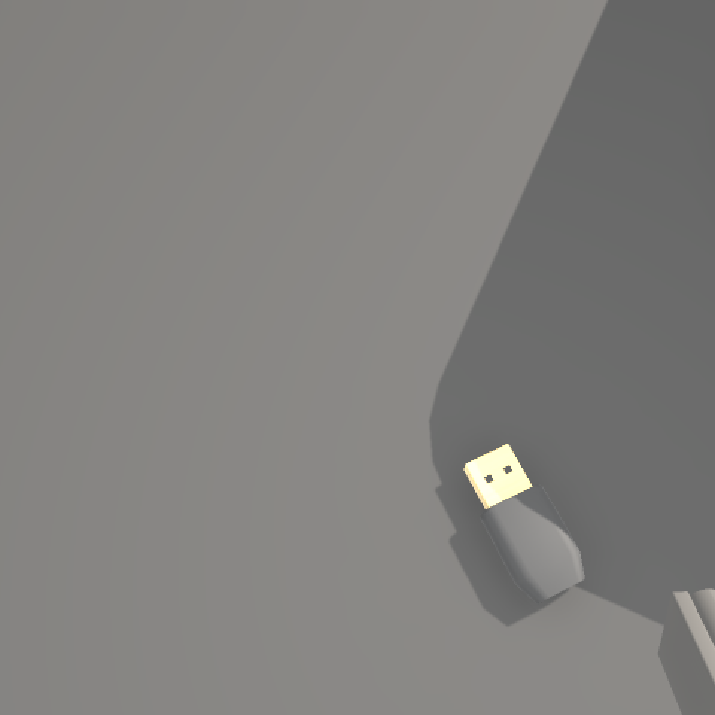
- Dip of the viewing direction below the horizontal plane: 67 degrees
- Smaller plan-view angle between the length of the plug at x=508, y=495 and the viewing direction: 23 degrees
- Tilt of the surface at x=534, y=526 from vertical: 90 degrees
